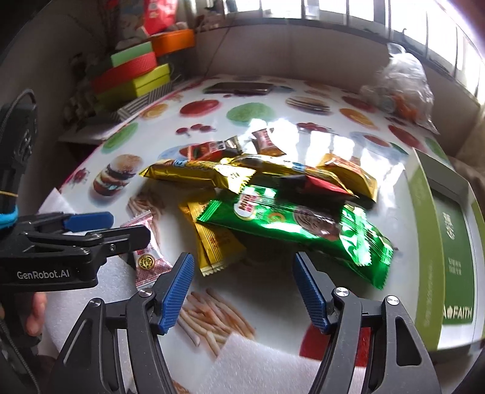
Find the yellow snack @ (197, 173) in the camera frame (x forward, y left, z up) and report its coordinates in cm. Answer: (17.0, 4.1, 3.1)
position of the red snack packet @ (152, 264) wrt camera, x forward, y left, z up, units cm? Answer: (12.6, 6.8, -4.5)
